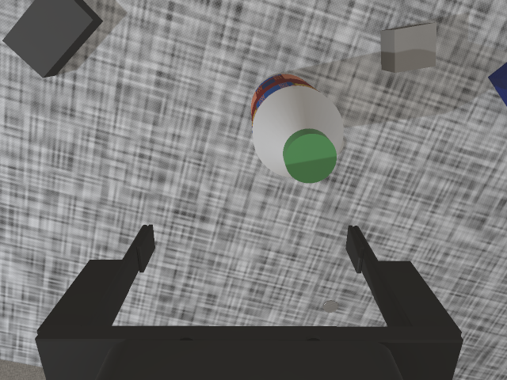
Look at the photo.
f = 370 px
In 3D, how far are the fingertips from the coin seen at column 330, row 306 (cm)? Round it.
35cm
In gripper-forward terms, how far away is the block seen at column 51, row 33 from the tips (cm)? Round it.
21cm
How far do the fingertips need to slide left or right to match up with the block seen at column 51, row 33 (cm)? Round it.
18cm left
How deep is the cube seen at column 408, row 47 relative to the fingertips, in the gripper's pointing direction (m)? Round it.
0.20m
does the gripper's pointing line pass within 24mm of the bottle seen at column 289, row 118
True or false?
false
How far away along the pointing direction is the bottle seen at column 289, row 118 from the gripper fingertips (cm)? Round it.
8cm
